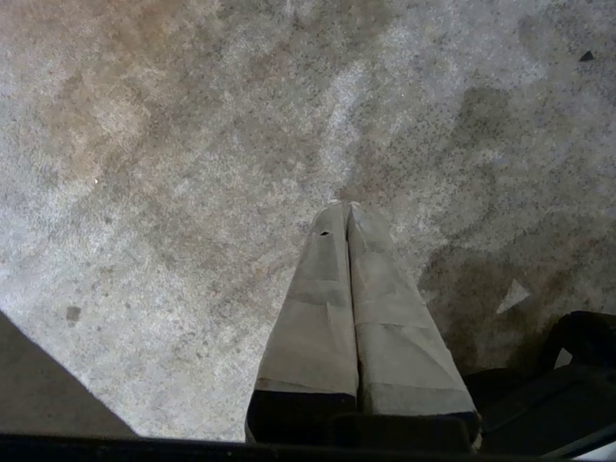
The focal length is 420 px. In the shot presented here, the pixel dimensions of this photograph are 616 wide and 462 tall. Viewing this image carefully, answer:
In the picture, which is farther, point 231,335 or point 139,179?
point 231,335

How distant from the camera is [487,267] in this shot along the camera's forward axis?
0.502m

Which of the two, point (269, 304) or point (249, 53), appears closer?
point (249, 53)

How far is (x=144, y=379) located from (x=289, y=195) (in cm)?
31.5

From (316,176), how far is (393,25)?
0.179 metres

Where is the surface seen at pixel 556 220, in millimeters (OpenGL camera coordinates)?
(292, 12, -487)

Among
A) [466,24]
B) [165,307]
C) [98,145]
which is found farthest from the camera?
[165,307]

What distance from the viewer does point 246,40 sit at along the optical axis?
0.448m

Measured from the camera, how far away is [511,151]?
470mm

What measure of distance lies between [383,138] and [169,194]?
0.842ft

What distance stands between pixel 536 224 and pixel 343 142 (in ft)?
0.812

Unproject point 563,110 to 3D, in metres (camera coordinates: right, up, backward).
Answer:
(0.282, 0.134, -0.459)

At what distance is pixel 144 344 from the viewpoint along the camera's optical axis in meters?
0.534

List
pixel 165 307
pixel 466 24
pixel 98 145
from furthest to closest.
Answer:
pixel 165 307
pixel 98 145
pixel 466 24

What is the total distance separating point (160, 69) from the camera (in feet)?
1.498

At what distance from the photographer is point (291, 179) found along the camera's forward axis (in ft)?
1.580

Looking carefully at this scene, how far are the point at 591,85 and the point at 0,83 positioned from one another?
25.83 inches

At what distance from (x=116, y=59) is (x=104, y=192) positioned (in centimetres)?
15.0

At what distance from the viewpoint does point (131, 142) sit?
18.71 inches

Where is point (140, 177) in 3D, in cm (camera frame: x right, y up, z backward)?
(-19.6, 6.3, -48.4)

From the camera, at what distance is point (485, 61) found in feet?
1.474

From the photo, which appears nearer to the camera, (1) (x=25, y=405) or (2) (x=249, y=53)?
(2) (x=249, y=53)

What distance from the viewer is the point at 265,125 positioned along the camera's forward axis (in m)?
0.468
